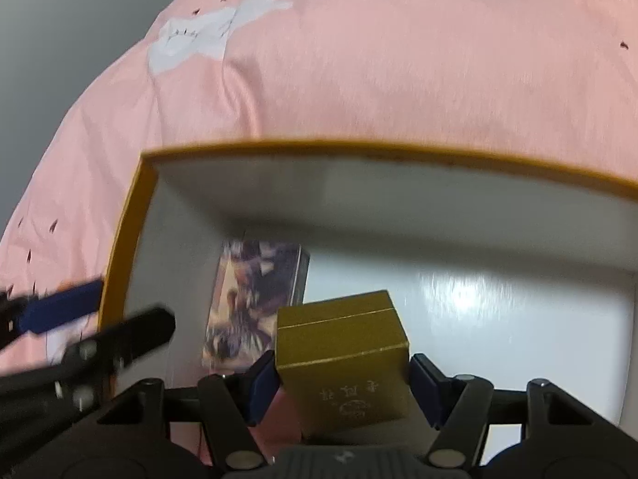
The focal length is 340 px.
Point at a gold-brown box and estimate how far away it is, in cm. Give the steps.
Position in the image: (341, 350)
Endpoints: (279, 374), (408, 352)
Size in pixels = √((408 - 279)² + (374 - 352)²) = 131 px
Actual size ≈ 4.8 cm
Depth = focal length · actual size / size in pixels = 340 · 4.8 / 131 = 12.5 cm
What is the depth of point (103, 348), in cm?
8.7
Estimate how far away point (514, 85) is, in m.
0.177
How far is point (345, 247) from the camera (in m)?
0.209
